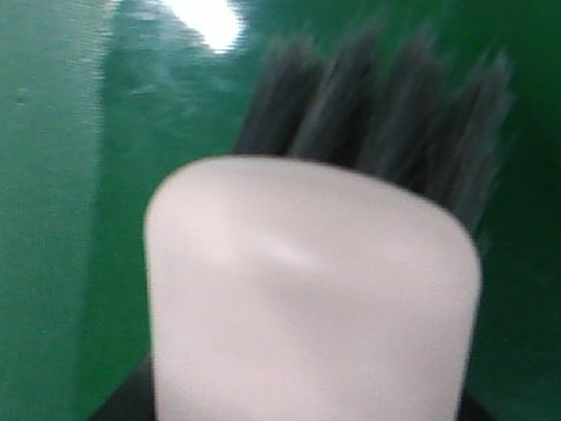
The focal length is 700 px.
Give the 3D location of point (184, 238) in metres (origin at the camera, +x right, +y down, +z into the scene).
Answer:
(-0.012, 0.004, 0.088)

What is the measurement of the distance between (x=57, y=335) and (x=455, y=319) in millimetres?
174

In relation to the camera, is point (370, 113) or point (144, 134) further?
point (144, 134)

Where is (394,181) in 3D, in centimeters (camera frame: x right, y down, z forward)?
(2.2, -0.6, 13.5)

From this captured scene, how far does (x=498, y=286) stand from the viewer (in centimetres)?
20.3

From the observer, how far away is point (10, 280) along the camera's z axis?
0.747 ft

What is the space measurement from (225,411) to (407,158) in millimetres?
68

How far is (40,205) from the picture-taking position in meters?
0.219

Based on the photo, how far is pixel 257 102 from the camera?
0.165 metres

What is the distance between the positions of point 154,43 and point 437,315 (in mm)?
140

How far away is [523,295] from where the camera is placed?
203 mm

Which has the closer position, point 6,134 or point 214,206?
point 214,206

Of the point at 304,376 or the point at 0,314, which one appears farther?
the point at 0,314

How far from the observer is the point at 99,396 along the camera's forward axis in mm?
235

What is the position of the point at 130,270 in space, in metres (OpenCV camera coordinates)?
(-0.047, 0.019, 0.220)

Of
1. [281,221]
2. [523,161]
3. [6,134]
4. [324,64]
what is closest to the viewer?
[281,221]

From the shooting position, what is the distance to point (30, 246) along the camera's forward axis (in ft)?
0.732

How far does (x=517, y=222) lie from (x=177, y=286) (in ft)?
0.439

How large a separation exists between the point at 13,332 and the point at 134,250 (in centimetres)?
5.4

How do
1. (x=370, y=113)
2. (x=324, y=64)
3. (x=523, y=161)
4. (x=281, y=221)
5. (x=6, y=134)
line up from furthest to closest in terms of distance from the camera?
(x=6, y=134) → (x=523, y=161) → (x=324, y=64) → (x=370, y=113) → (x=281, y=221)

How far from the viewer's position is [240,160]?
0.091 meters

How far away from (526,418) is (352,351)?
15.2 cm

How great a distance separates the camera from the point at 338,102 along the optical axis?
0.153 m
